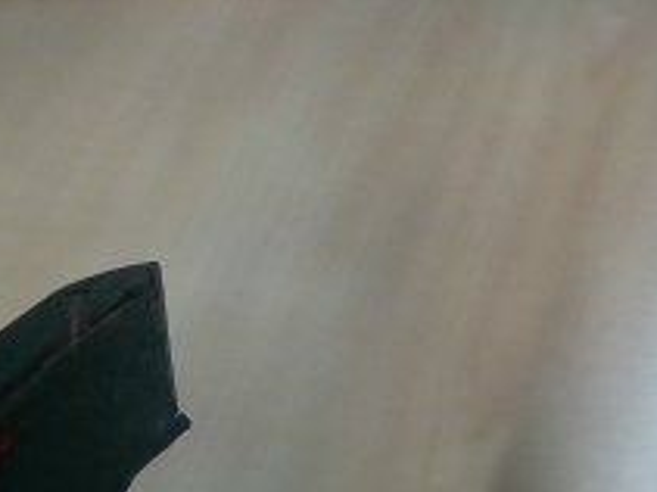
### i need the depth for the point at (540, 57)
Answer in a sentence.
It's roughly 0.228 m from the lens.

### How much distance lies between the point at (1, 113) and the point at (347, 288), point to point? Tell me briefly.
Best guess: 0.141 m.

### i need the depth for the point at (235, 425)
Answer in a sentence.
That's 0.188 m.

### I'm wondering how far the point at (518, 4) is from the point at (169, 207). Tell me briefly.
Straight line: 0.141 m.

### The point at (347, 288): less than 0.1 m from camera?
no

### how much further back is the point at (169, 207) compared to the point at (574, 456)
Answer in a sentence.
The point at (169, 207) is 0.057 m farther back.

